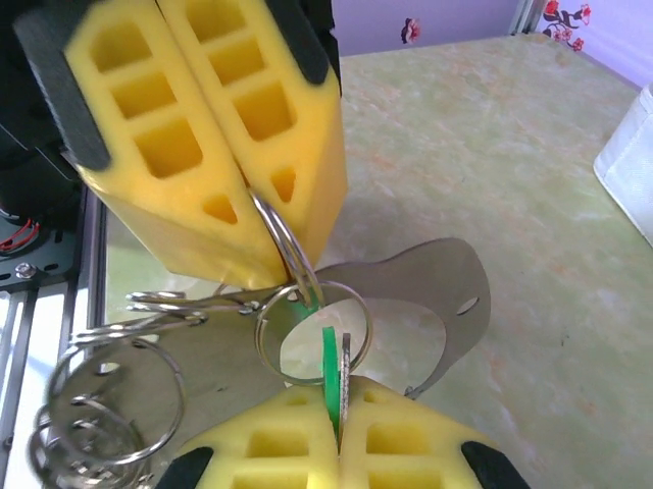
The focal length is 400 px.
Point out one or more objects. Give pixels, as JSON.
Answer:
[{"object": "green key", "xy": [329, 362]}, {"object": "flat metal tag", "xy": [439, 285]}, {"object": "keyring", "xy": [290, 255]}]

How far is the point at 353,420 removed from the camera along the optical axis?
71mm

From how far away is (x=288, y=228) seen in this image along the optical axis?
0.069 m

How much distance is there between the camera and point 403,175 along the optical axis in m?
0.426

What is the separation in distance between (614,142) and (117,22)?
0.481 meters

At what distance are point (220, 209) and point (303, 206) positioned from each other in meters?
0.015

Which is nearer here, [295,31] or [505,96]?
[295,31]

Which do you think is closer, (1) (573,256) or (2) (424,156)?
(1) (573,256)

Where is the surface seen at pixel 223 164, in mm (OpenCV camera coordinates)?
(-19, -14, 71)

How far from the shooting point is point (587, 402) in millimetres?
273

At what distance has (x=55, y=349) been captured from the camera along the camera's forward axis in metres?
0.291

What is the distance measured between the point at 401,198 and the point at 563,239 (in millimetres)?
157

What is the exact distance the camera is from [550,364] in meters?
0.291

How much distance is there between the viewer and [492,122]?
19.60 inches

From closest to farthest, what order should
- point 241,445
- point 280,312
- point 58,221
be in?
point 241,445
point 280,312
point 58,221

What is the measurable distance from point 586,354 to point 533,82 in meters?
0.433

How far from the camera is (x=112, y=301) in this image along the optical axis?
317 millimetres

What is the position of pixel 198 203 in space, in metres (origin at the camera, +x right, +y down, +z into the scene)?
(-0.023, -0.007, 0.069)
